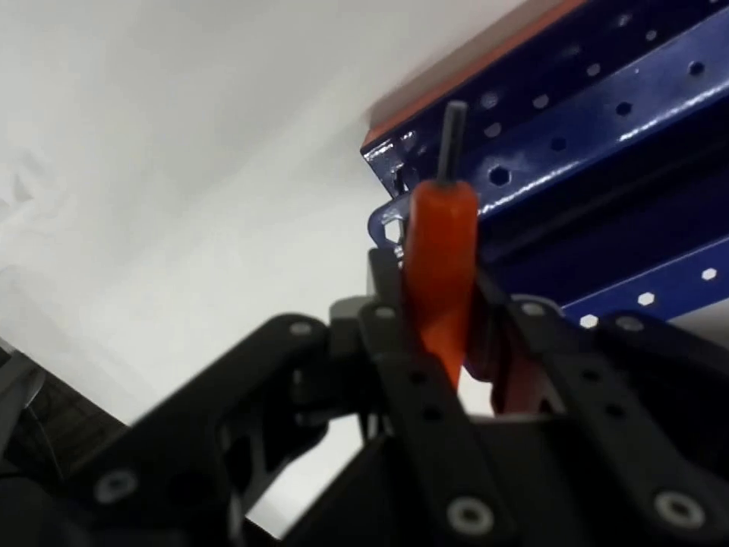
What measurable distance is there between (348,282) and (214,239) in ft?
0.26

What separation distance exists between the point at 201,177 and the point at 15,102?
10.7 centimetres

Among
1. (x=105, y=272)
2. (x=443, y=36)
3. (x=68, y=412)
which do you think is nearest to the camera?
(x=443, y=36)

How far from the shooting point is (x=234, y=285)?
31.8 centimetres

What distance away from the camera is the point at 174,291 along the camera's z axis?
1.073 ft

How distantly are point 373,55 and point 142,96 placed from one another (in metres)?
0.12

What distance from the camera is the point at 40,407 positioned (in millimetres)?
1771

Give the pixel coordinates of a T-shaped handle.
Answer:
(443, 242)

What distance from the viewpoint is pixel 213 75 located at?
0.26 metres

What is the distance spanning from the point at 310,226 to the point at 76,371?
0.21 metres

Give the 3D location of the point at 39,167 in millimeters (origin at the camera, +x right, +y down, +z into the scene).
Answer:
(-180, -59, 301)

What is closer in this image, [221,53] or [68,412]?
[221,53]

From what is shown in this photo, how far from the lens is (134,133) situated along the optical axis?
0.28 m

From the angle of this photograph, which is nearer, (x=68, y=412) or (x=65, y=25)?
(x=65, y=25)

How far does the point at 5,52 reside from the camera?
0.907ft

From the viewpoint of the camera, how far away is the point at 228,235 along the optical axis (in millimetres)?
303

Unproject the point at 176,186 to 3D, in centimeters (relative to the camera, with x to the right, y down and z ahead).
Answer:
(-10.0, -4.6, 29.3)

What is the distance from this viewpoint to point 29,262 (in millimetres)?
334
